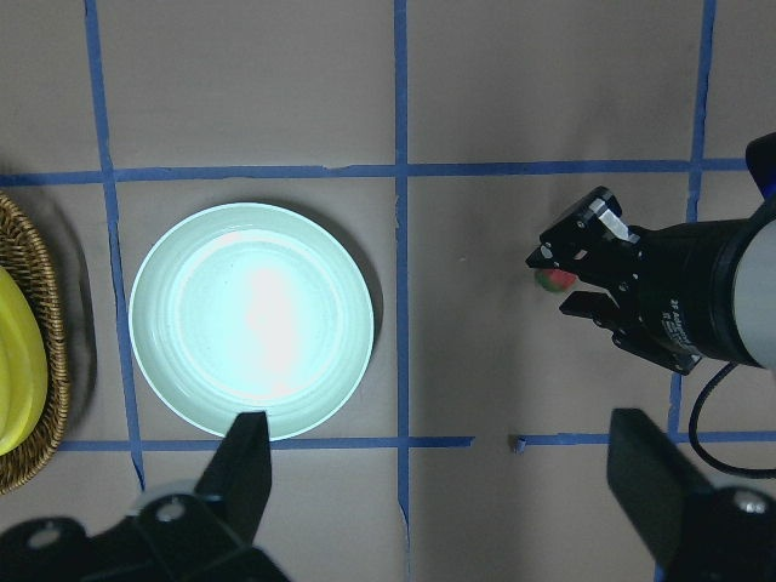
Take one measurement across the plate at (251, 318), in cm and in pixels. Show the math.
Actual span ≈ 19.7 cm
Edges: (130, 321), (372, 321)
Span in pixels = 372 − 130 = 242 px
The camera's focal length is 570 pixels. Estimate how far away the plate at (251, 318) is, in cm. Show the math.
Distance from the camera = focal length × actual span / span in pixels = 570 × 19.7 / 242 = 46.4 cm
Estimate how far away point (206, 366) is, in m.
0.481
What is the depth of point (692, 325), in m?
0.275
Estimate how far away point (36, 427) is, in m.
0.474
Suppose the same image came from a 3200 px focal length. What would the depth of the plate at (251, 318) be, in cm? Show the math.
Distance from the camera = focal length × actual span / span in pixels = 3200 × 19.7 / 242 = 260.5 cm
